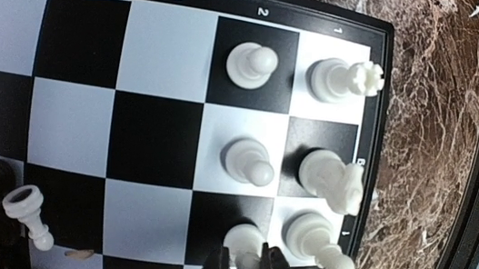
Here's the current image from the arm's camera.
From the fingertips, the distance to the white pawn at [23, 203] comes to 3 inches.
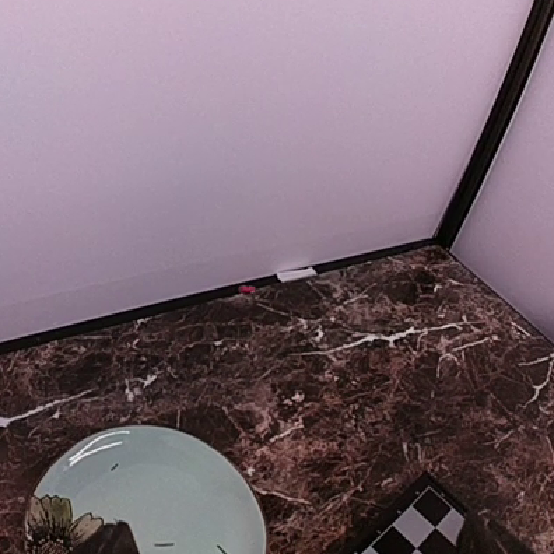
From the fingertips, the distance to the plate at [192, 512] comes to 13 inches.
